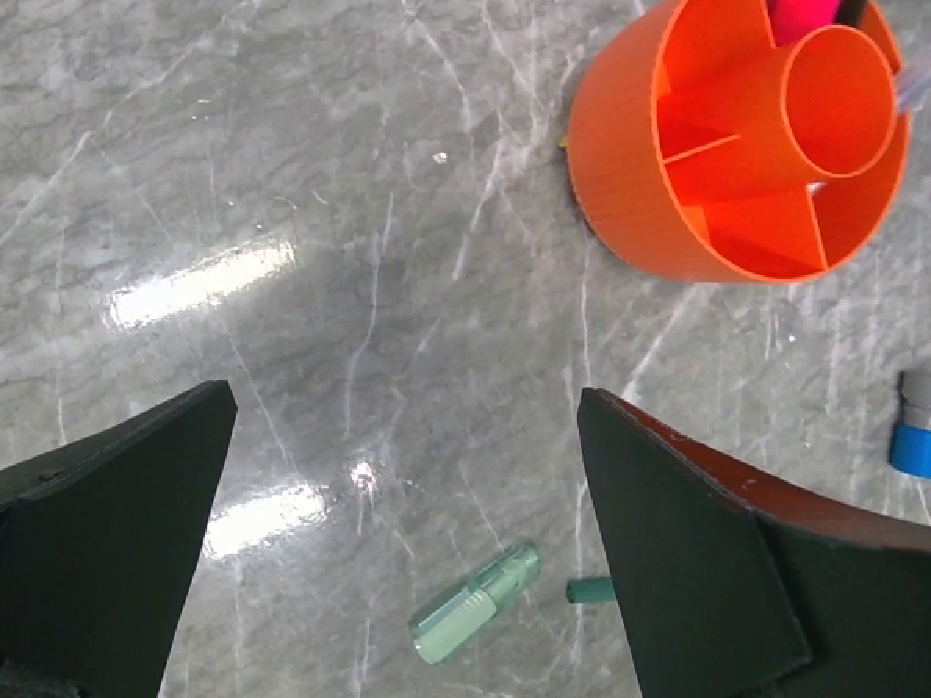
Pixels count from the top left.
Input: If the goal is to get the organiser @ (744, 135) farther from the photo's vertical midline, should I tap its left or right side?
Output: Left.
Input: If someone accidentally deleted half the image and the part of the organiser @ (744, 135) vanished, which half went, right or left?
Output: Right.
